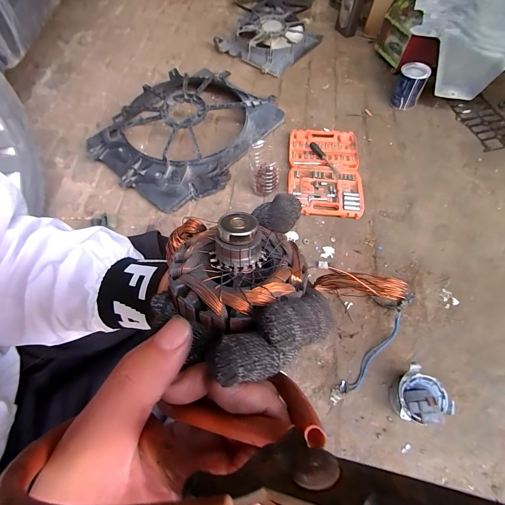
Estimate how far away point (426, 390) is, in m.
0.60
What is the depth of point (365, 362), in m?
0.72
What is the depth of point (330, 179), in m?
0.97
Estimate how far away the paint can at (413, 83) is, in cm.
111.2
